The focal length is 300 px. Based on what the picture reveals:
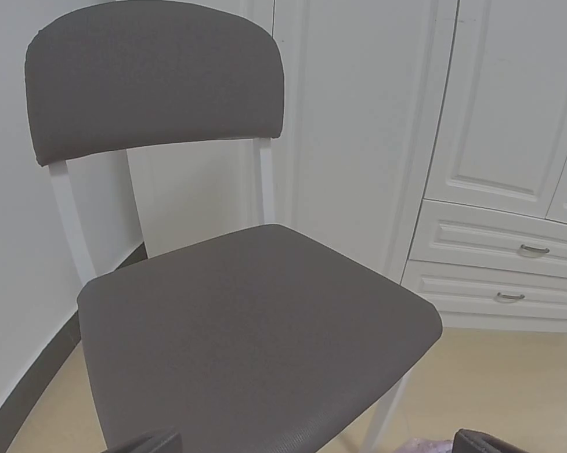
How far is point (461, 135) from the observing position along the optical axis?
0.66m

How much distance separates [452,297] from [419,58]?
694 millimetres

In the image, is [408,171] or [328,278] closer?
[328,278]

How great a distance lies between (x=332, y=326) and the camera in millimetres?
312

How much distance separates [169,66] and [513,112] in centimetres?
75.1

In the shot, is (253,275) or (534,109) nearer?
(253,275)

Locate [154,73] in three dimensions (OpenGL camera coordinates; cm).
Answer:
(-17.4, 21.1, -38.2)

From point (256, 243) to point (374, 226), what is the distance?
0.42 m

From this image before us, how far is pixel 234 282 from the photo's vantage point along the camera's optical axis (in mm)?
389

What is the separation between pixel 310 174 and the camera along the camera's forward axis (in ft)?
2.50

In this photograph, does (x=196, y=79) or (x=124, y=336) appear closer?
(x=124, y=336)

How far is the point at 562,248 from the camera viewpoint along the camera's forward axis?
709 millimetres

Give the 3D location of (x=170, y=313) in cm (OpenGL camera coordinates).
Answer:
(-13.3, -9.7, -33.1)

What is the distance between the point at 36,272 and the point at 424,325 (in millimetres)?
919

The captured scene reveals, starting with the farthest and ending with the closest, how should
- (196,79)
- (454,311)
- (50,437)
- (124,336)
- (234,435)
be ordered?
1. (454,311)
2. (50,437)
3. (196,79)
4. (124,336)
5. (234,435)

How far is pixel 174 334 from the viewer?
300 mm

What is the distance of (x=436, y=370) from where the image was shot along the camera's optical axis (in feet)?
2.43

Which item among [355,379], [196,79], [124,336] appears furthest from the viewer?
[196,79]

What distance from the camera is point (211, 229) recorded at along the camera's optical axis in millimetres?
852

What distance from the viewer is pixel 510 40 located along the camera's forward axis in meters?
0.55

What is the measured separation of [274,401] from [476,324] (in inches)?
38.31

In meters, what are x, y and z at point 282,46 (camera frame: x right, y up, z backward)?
(-0.009, 0.409, -0.647)

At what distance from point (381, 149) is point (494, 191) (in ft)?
1.08
